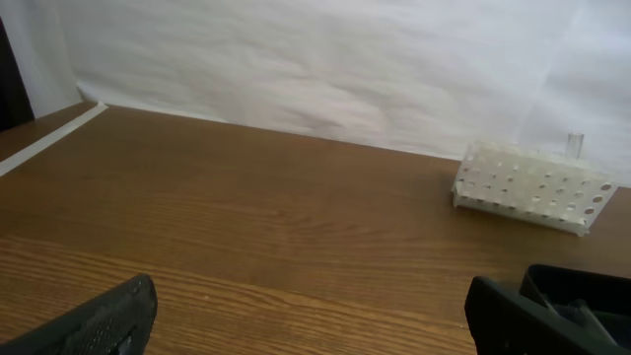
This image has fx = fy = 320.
**Question:** I'd like the distance from the camera to the pale strip seen at [48, 139].
(A) 91.9 cm
(B) 51.2 cm
**Answer:** B

**Question:** I'd like the distance from the camera to point [620, 202].
(A) 6.2 cm
(B) 12.7 cm
(C) 26.1 cm
(D) 53.7 cm
**Answer:** D

**Question:** I'd like the distance from the camera to point [314, 133].
(A) 63.5 cm
(B) 154.2 cm
(C) 99.0 cm
(D) 240.3 cm
**Answer:** A

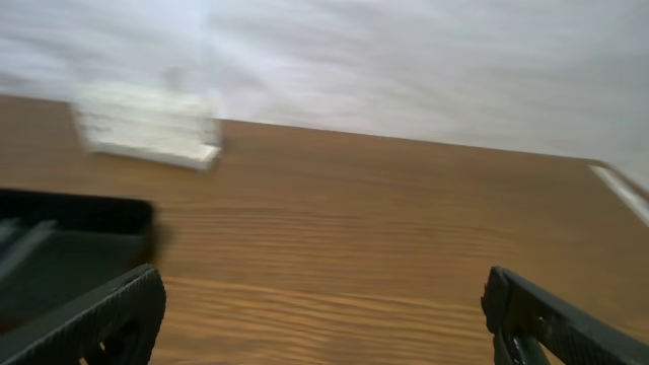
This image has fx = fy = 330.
**Question:** I'd like the distance from the camera to the tray seen at [75, 215].
(A) 32.9 cm
(B) 57.0 cm
**Answer:** A

**Question:** I'd like the distance from the camera to point [99, 133].
(A) 89.0 cm
(B) 44.9 cm
(C) 176.4 cm
(D) 22.7 cm
**Answer:** B

**Question:** I'd like the distance from the camera to point [445, 223].
(A) 41.7 cm
(B) 82.3 cm
**Answer:** A

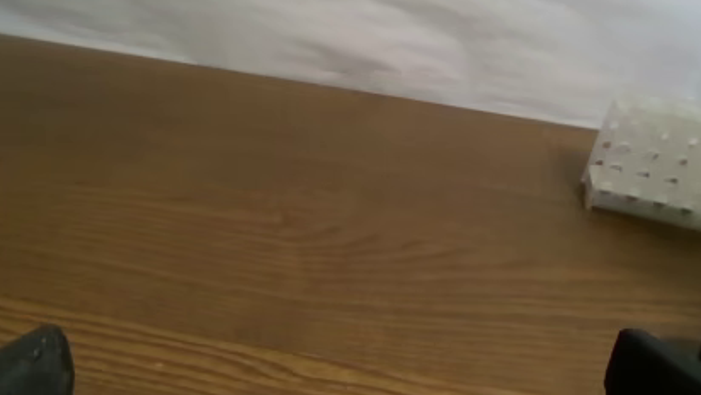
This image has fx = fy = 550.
**Question:** I'd like the distance from the camera to point [97, 4].
(A) 114.7 cm
(B) 213.7 cm
(C) 33.1 cm
(D) 61.6 cm
**Answer:** D

**Question:** I'd like the distance from the camera to point [659, 225].
(A) 96.6 cm
(B) 410.7 cm
(C) 46.8 cm
(D) 199.2 cm
**Answer:** C

**Question:** I'd like the distance from the camera to point [548, 94].
(A) 105.3 cm
(B) 34.8 cm
(C) 60.6 cm
**Answer:** C

